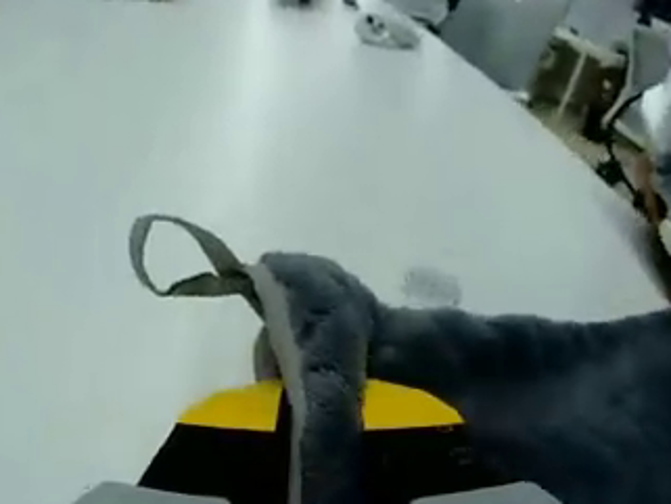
the spot at pixel (201, 333) camera distance: 17.2 cm
the grey towel at (580, 440) camera distance: 13.7 cm
the spot at pixel (552, 109) camera distance: 393.7 cm
the spot at pixel (348, 205) camera distance: 27.2 cm
the white table at (15, 210) camera distance: 20.0 cm
